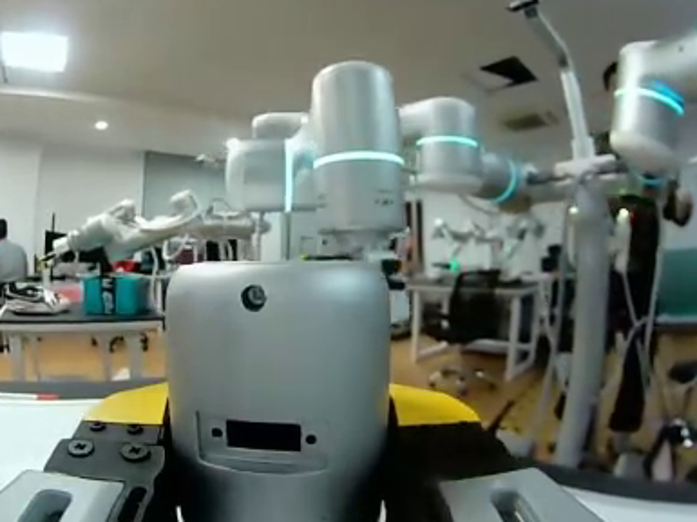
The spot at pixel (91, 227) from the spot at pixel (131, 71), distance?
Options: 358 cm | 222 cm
222 cm
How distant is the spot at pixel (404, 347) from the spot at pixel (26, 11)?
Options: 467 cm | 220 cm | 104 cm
467 cm
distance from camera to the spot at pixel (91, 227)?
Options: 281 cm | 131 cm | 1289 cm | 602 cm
131 cm
